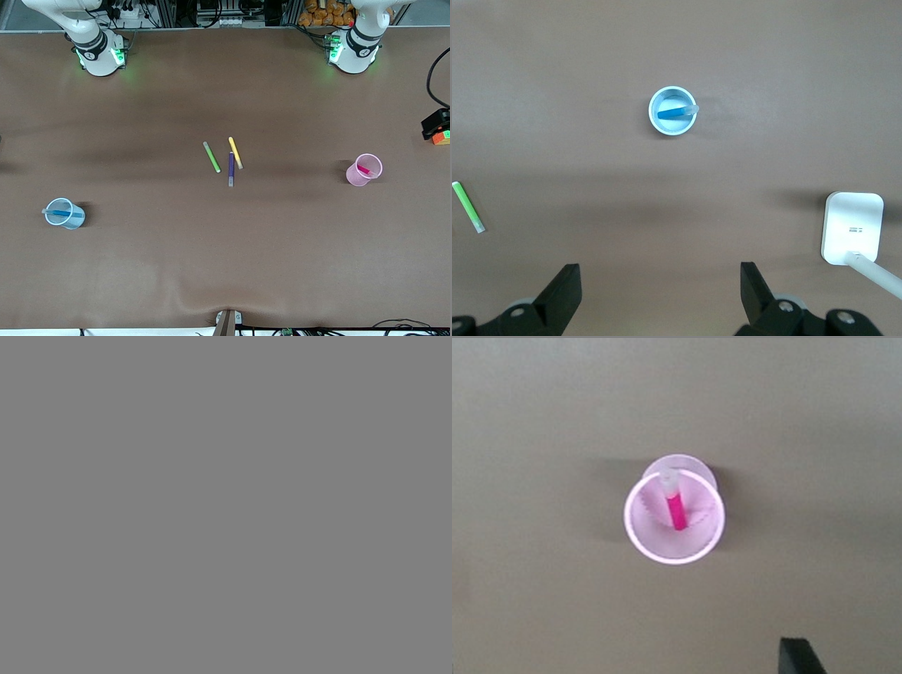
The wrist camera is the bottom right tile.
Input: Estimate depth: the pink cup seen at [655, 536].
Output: 56.1 centimetres
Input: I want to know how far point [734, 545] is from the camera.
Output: 61.2 centimetres
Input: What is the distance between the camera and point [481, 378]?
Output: 57.5 centimetres
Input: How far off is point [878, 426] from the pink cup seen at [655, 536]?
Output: 25.4 centimetres
